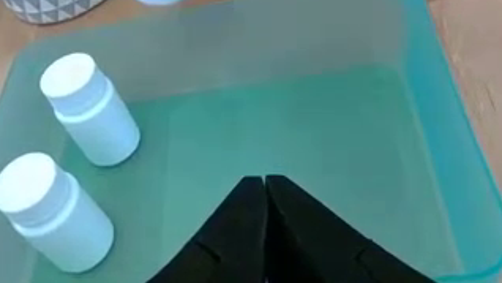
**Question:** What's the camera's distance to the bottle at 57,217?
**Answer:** around 26.0 cm

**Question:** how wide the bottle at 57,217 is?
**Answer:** around 3.7 cm

